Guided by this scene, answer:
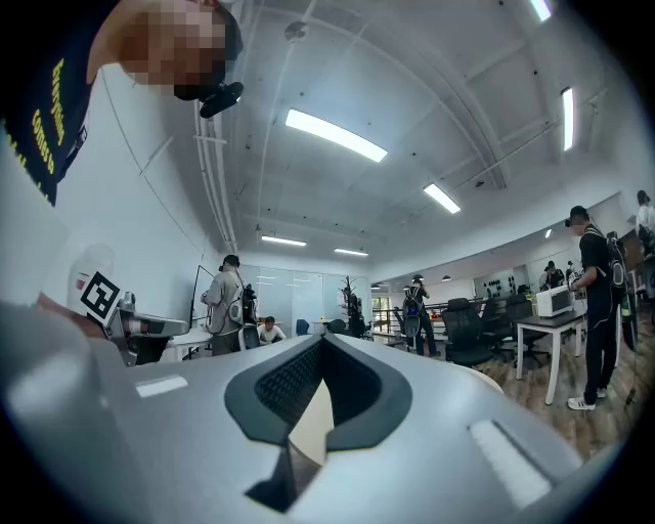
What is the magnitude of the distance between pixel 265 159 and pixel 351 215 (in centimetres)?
274.2

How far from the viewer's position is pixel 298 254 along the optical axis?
540.7 cm

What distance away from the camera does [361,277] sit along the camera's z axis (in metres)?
6.167

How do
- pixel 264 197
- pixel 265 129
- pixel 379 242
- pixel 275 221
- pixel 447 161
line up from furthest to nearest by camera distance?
pixel 379 242
pixel 275 221
pixel 264 197
pixel 447 161
pixel 265 129

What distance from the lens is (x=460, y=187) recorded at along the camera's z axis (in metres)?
2.872

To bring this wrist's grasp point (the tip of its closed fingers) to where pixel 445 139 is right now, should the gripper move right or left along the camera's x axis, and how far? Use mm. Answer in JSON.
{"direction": "right", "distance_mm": 2078}

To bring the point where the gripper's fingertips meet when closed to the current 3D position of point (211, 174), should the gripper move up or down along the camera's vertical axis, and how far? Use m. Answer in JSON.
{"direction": "up", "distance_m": 1.227}

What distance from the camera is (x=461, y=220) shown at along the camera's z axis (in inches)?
131.78

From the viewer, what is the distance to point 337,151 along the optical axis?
8.082 feet

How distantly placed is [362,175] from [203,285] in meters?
3.830

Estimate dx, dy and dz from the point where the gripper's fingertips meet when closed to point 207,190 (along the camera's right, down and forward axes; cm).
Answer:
(-183.4, -111.6, 182.3)

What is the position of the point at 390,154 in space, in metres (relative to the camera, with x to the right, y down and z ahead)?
(1.172, -1.946, 2.415)

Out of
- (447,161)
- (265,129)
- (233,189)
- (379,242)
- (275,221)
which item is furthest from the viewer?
(379,242)

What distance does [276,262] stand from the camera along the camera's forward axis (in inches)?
197.28

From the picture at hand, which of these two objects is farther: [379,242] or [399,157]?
[379,242]

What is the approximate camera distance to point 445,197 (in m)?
2.175

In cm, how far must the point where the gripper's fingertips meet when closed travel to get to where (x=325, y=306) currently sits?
534.8

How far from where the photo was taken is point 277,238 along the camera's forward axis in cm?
388.1

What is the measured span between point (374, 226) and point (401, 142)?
3.045 m

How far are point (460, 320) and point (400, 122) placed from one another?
304.6 cm

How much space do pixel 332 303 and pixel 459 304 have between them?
13.378 ft

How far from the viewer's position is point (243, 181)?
3006 mm

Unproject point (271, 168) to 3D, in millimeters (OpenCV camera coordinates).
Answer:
(-1110, -1847, 2777)

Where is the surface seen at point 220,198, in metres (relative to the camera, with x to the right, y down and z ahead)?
(-1.886, -1.097, 2.339)

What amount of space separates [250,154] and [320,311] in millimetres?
4758

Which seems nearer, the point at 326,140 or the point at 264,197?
the point at 326,140
